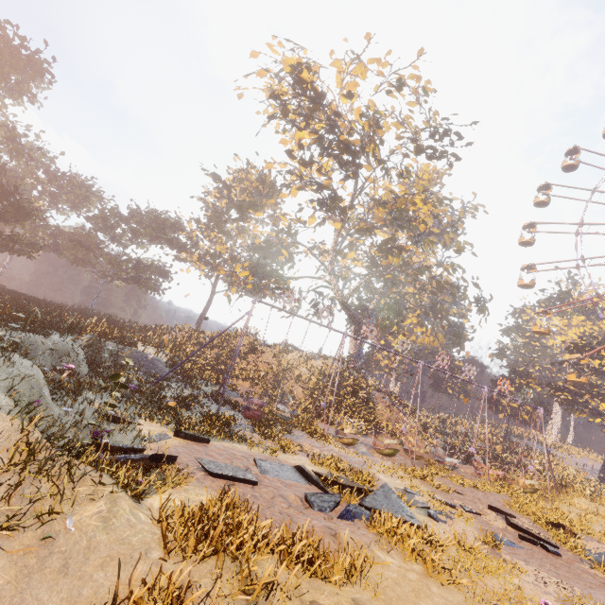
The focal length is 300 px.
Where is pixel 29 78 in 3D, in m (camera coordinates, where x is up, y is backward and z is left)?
(24.76, -33.50, 30.20)

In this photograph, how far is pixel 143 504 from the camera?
227 inches

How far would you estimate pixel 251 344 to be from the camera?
31859 mm

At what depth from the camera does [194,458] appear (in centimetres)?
850

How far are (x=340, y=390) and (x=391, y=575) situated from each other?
19.5m

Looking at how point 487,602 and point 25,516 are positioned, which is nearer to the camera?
point 25,516

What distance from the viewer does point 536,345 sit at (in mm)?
69250

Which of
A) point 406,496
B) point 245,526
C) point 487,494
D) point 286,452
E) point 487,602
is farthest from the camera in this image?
point 487,494

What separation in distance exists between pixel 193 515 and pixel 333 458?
8151mm

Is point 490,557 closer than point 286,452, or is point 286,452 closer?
point 490,557

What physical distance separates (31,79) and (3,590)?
4888cm

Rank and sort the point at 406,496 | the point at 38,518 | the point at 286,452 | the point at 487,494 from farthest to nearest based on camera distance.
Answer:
the point at 487,494, the point at 286,452, the point at 406,496, the point at 38,518

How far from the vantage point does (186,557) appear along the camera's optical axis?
4387 mm

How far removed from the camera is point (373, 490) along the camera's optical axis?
10422 millimetres

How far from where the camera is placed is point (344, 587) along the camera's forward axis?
4.84 meters

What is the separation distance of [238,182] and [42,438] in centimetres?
4956

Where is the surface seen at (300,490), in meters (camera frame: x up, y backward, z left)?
(-5.46, -8.80, 0.07)

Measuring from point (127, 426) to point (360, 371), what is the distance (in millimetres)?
28363

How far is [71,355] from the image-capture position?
43.6 ft

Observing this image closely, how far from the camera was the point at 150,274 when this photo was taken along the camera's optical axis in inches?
1802

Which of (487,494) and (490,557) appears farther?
(487,494)

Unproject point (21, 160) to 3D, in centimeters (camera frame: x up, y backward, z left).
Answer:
(1640, -3488, 3242)

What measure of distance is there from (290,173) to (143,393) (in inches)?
821
